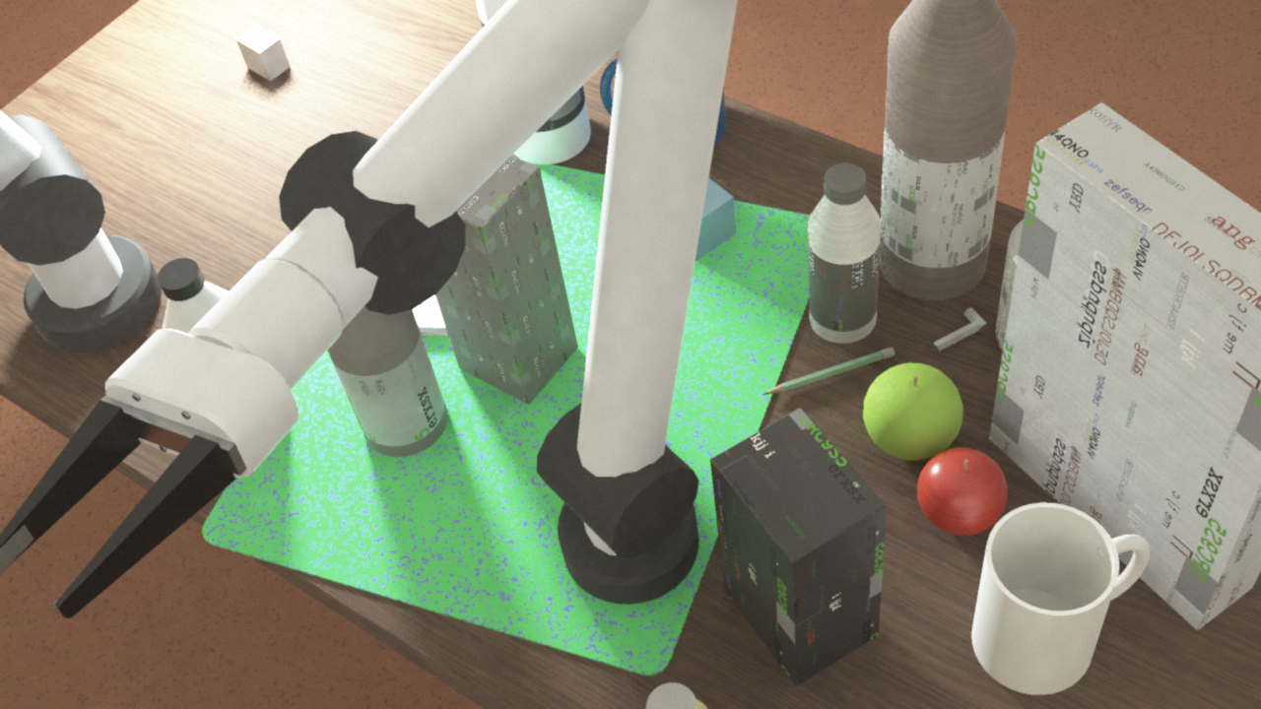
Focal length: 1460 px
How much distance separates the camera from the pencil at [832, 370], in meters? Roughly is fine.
1.13
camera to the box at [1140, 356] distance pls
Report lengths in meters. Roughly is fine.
0.87
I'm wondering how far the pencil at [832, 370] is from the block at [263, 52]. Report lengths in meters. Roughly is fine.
0.65
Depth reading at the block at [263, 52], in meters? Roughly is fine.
1.40
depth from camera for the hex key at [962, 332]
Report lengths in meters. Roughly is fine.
1.14
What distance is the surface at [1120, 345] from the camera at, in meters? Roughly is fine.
0.88
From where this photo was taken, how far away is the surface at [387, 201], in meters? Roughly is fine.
0.81
